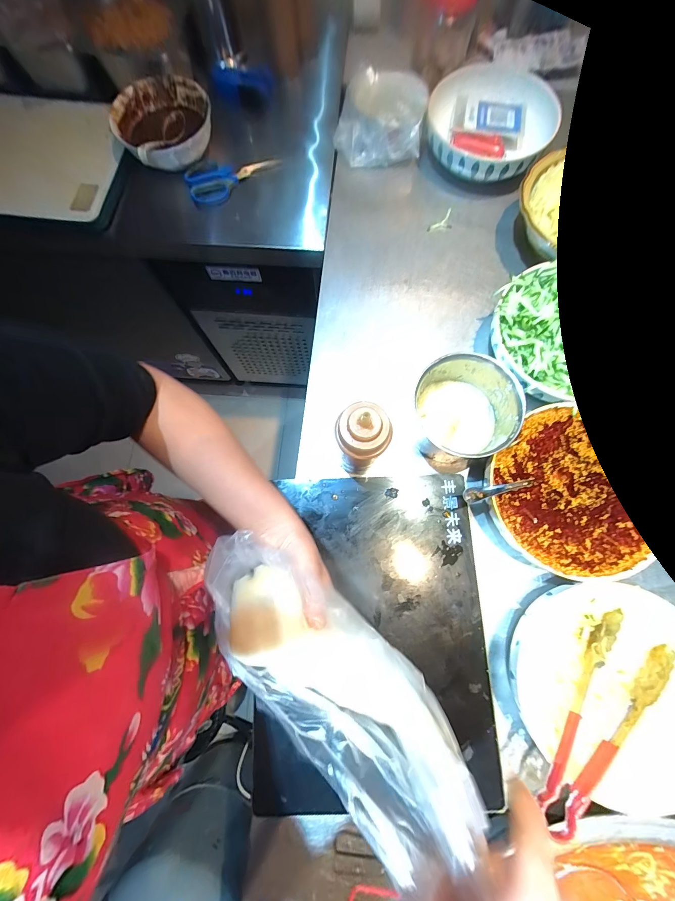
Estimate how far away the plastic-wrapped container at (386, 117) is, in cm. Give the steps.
Endpoints: (370, 66), (370, 168)
Actual span ≈ 18.9 cm
Apparent span = 168 - 66 = 102 px
Focal length ≈ 330 px
Depth = focal length * actual span / apparent span = 330 * 18.9 / 102 = 61.1 cm
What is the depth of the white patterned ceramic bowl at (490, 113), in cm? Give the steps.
Endpoints: (425, 121), (561, 121)
Actual span ≈ 26.4 cm
Apparent span = 561 - 425 = 136 px
Depth = focal length * actual span / apparent span = 330 * 26.4 / 136 = 64.1 cm
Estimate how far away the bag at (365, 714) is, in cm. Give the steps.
Endpoints: (222, 536), (475, 869)
Actual span ≈ 32.4 cm
Apparent span = sqrt((475 - 222)^2 + (869 - 536)^2) = 418 px
Depth = focal length * actual span / apparent span = 330 * 32.4 / 418 = 25.6 cm
